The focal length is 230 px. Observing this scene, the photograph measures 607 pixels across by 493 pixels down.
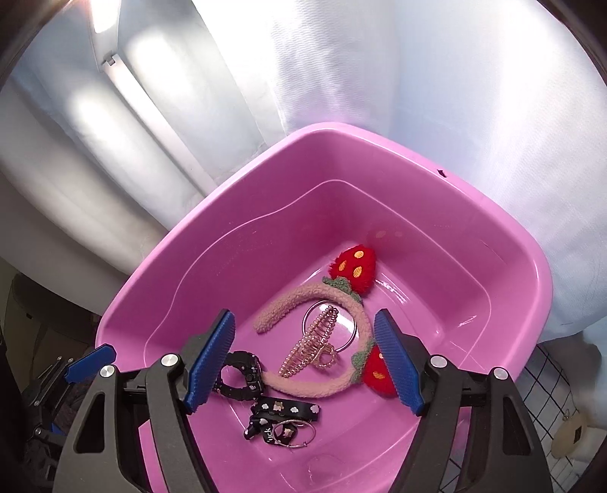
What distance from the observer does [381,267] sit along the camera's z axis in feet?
0.975

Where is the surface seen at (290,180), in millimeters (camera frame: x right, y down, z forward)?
(-15, -77, 223)

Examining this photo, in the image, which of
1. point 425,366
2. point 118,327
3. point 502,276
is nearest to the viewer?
point 425,366

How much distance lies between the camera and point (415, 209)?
0.579 ft

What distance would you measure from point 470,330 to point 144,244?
0.552 m

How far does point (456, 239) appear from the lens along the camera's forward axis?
0.500 ft

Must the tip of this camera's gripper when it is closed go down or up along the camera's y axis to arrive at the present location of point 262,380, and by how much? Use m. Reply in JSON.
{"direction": "down", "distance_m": 0.110}

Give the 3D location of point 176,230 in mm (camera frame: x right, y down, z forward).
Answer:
(-119, -26, 192)

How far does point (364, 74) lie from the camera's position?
13.1 cm

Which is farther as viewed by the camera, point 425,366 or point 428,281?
point 428,281

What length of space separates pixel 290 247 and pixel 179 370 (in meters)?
0.226

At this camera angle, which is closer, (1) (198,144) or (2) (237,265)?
(2) (237,265)

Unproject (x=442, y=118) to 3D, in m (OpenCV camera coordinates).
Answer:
(0.122, -0.124, 0.154)

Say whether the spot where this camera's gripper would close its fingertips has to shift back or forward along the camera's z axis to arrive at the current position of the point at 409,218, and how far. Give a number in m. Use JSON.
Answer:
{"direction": "forward", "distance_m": 0.062}

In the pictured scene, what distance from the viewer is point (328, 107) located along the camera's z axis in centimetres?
17.3

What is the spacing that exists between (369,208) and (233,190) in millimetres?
137

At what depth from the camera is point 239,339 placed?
32.1 centimetres

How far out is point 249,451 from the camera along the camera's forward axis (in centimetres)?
23.0

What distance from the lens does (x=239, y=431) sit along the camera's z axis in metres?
0.252

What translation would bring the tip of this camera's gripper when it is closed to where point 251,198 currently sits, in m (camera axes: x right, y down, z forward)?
(-0.052, -0.093, 0.085)

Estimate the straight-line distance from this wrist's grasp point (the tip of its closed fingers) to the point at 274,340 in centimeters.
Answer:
19.6

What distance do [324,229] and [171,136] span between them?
277 mm

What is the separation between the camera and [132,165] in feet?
0.858

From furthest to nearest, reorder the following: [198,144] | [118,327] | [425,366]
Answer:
[198,144], [118,327], [425,366]

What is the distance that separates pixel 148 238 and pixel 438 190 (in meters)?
0.512

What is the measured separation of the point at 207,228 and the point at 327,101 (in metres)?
0.158

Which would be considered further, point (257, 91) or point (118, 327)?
point (257, 91)
